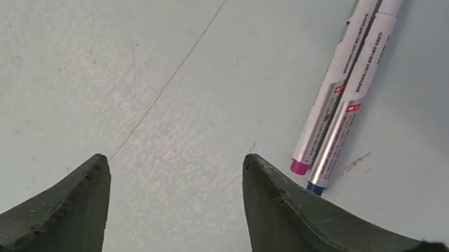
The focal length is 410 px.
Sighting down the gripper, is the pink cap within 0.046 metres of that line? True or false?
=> False.
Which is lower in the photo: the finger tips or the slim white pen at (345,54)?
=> The finger tips.
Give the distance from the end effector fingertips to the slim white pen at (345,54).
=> Approx. 0.11 metres.
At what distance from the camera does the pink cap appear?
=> Approx. 0.22 metres.
